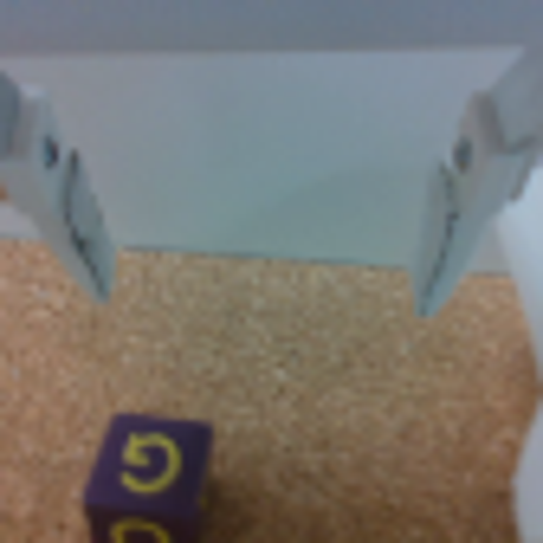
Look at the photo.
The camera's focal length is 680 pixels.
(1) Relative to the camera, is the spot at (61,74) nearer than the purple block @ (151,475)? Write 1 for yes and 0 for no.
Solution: 0
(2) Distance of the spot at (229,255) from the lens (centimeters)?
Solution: 34.4 cm
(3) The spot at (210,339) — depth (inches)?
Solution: 11.9 in
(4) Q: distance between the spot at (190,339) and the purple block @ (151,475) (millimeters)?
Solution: 93 mm
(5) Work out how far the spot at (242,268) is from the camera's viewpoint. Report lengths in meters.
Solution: 0.338 m
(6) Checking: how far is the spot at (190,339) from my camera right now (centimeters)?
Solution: 30.2 cm
